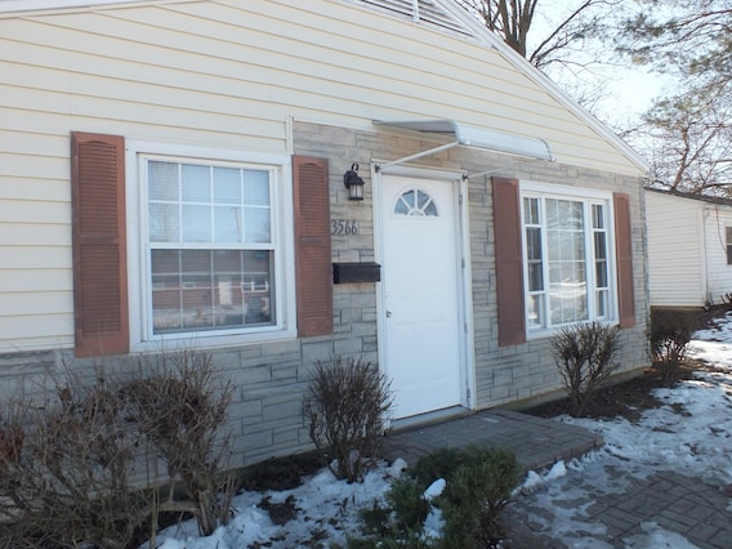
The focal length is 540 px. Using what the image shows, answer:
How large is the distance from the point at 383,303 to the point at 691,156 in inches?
544

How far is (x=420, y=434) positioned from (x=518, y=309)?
1899 mm

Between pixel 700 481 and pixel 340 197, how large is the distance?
11.2 feet

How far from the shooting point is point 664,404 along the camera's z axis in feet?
19.1

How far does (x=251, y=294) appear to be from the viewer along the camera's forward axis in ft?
13.4

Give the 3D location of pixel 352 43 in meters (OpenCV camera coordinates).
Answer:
(-0.12, -2.02, 4.70)

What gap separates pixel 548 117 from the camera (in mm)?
6326

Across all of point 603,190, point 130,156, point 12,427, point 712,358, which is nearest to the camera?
point 12,427

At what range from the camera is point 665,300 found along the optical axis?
15.7 metres

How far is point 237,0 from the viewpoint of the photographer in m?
4.10

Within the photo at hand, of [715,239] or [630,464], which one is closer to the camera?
[630,464]

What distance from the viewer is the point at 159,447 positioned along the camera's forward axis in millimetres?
2736

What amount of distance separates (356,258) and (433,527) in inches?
99.0

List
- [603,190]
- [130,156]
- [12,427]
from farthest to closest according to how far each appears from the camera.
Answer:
[603,190] > [130,156] > [12,427]

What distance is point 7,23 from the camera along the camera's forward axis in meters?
3.23

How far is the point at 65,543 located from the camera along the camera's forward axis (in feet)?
7.96

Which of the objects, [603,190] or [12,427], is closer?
[12,427]

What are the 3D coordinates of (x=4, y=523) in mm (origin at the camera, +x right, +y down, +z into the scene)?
(-1653, 1141, 2430)

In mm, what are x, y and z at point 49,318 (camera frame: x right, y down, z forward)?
(-1934, 272, 3261)

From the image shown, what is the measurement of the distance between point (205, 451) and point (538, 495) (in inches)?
85.9

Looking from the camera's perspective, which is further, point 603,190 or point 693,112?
point 693,112

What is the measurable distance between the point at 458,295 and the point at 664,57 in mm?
8113

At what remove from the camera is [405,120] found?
16.3 ft
